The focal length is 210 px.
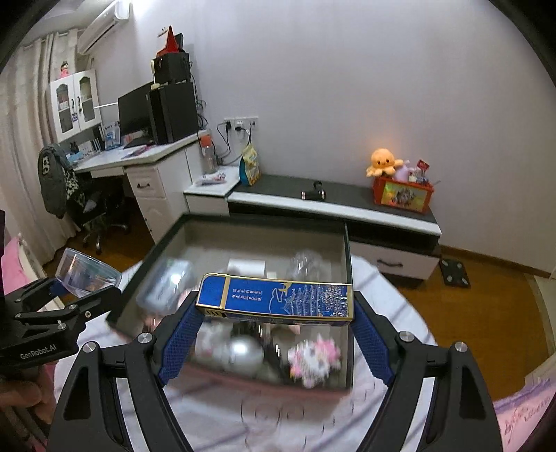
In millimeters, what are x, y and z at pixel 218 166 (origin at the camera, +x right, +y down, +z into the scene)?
(-392, -507, 1424)

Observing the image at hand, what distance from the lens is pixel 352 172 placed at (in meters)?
1.205

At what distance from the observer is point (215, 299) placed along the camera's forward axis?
99mm

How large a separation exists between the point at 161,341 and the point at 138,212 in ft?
7.420

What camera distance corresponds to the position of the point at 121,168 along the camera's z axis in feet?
3.338

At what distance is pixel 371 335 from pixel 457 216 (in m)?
1.606

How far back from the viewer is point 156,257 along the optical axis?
290 millimetres

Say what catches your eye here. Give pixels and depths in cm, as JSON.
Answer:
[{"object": "silver ball", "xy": [243, 353], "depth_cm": 18.2}, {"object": "open grey box", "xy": [156, 250], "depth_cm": 29.2}]

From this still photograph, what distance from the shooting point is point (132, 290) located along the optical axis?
0.238 metres

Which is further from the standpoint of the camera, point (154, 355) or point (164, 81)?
point (164, 81)

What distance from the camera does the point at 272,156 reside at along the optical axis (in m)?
1.303

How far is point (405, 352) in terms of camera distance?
5.9cm

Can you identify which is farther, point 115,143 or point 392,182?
point 115,143

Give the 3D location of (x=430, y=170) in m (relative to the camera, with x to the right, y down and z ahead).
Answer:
(0.957, -0.415, 1.004)

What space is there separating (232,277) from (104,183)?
2.060m

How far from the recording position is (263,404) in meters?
0.174

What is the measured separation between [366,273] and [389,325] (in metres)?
0.246
